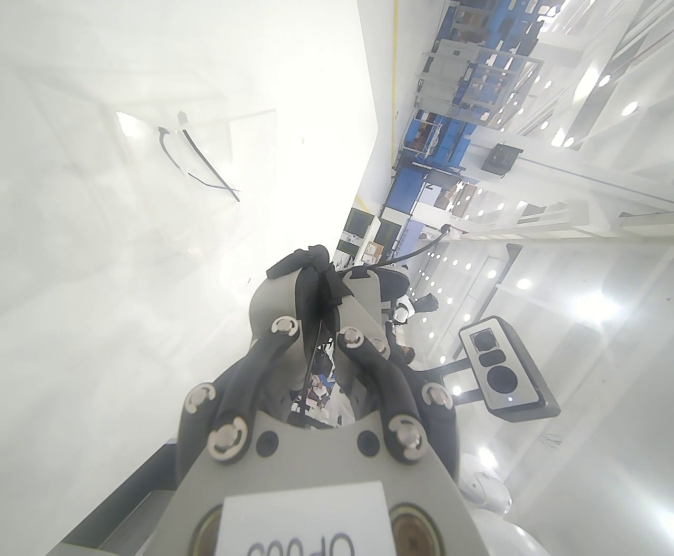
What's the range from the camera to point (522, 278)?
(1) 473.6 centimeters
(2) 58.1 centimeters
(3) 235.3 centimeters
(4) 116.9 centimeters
(1)
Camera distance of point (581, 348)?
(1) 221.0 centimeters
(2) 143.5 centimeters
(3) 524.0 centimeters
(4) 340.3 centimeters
(4)
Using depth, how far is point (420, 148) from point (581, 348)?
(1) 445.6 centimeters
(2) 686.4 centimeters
(1)
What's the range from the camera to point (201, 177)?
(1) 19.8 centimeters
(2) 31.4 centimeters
(1)
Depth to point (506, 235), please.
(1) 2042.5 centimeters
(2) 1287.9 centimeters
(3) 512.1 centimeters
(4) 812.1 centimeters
(3)
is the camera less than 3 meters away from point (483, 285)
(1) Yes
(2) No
(2)
